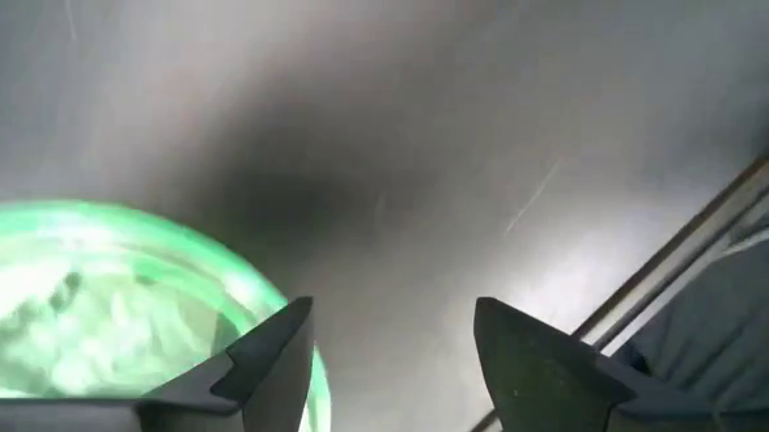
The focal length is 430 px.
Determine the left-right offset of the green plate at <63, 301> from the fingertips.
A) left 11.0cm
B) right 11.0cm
A
